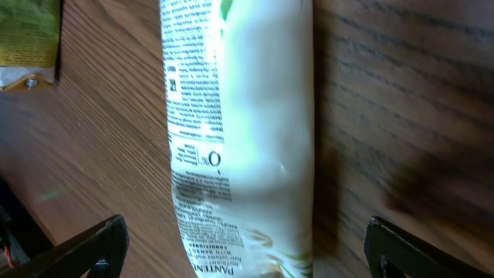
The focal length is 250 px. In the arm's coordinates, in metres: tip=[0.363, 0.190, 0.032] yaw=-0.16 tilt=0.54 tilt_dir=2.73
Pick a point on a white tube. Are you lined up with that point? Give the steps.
White tube: pixel (237, 42)
Spot straight below the gripper: (247, 226)
Gap right in the picture ~ -0.003 m
Gap up in the picture ~ 0.066 m
Picture right, in the arm's axes = (cos(yaw), sin(yaw)) = (cos(-0.16), sin(-0.16)) = (0.987, -0.159)
Picture up, in the arm's axes = (-sin(yaw), cos(yaw)) = (0.159, 0.987)
Move = gap right * picture right + gap up * picture up = -0.003 * (0.987, -0.159) + 0.066 * (0.159, 0.987) = (0.008, 0.066) m
Target = tip + move = (0.363, 0.190) + (0.008, 0.066) = (0.371, 0.256) m
Length of the move = sqrt(0.008**2 + 0.066**2) = 0.066 m
Lined up (within 0.02 m)? 0.066 >= 0.02, so no
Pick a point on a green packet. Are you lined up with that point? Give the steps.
Green packet: pixel (29, 16)
Spot straight below the gripper: (247, 226)
Gap right in the picture ~ -0.192 m
Gap up in the picture ~ 0.092 m
Picture right, in the arm's axes = (cos(yaw), sin(yaw)) = (cos(-0.16), sin(-0.16)) = (0.987, -0.159)
Picture up, in the arm's axes = (-sin(yaw), cos(yaw)) = (0.159, 0.987)
Move = gap right * picture right + gap up * picture up = -0.192 * (0.987, -0.159) + 0.092 * (0.159, 0.987) = (-0.175, 0.121) m
Target = tip + move = (0.363, 0.190) + (-0.175, 0.121) = (0.188, 0.311) m
Length of the move = sqrt((-0.175)**2 + 0.121**2) = 0.213 m
Lined up (within 0.02 m)? 0.213 >= 0.02, so no
